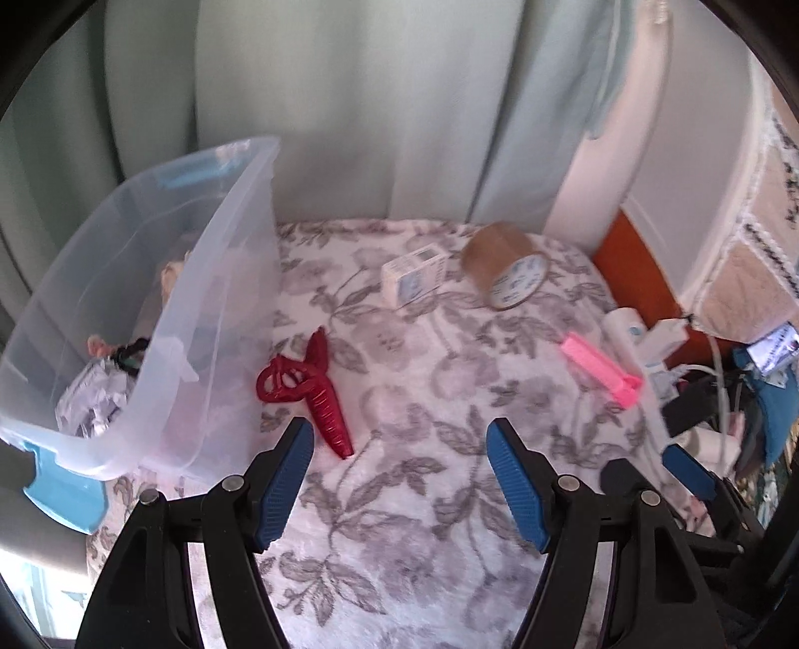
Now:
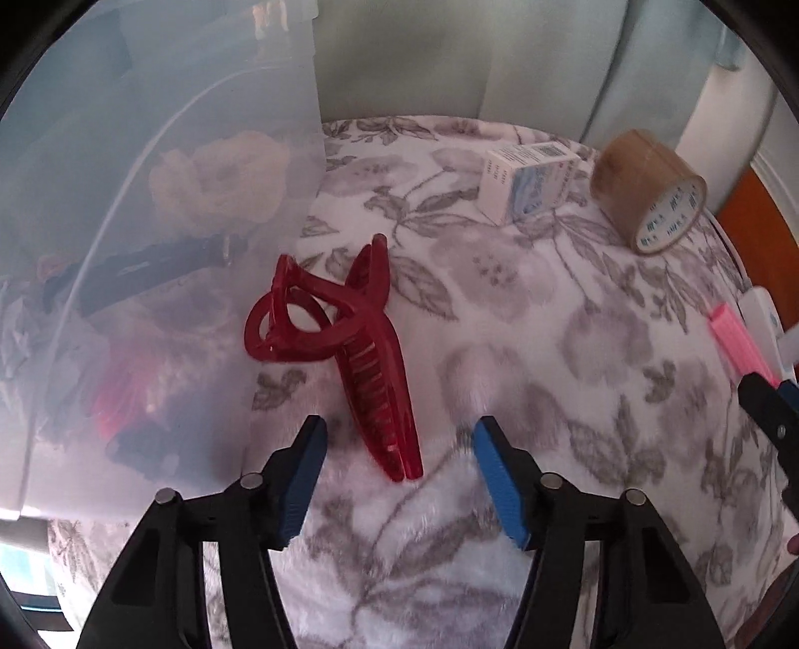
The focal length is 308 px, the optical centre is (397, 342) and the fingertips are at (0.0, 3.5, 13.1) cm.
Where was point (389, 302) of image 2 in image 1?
[329, 368]
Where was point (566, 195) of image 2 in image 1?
[443, 278]
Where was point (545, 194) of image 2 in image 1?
[425, 284]
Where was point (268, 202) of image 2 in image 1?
[249, 303]
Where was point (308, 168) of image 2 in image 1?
[272, 278]
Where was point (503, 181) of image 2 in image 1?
[391, 285]
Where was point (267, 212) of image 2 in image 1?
[249, 309]
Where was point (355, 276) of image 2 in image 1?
[309, 354]
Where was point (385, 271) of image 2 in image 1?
[326, 350]
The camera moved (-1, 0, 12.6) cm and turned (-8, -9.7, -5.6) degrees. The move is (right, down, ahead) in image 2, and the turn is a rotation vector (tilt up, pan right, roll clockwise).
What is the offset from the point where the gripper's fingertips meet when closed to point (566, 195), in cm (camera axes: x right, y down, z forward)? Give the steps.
Same point in image 1: (443, 278)
Lens distortion: too large to triangulate
Estimated depth: about 18.4 cm
Right of the camera: about 12.5 cm
Down from the camera: about -10.9 cm
From the fingertips = (right, down, depth) - fingertips = (12.5, -10.9, 18.4) - (0.0, 3.5, 13.1) = (12.5, -14.4, 5.3) cm
Between the fingers? no
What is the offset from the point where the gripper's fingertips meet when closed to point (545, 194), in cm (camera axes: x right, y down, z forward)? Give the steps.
Same point in image 1: (425, 284)
Lens distortion: too large to triangulate
Estimated depth: about 17.2 cm
Right of the camera: about 9.9 cm
Down from the camera: about -9.9 cm
From the fingertips = (right, down, depth) - fingertips = (9.9, -9.9, 17.2) - (0.0, 3.5, 13.1) = (9.9, -13.4, 4.1) cm
Between the fingers? no
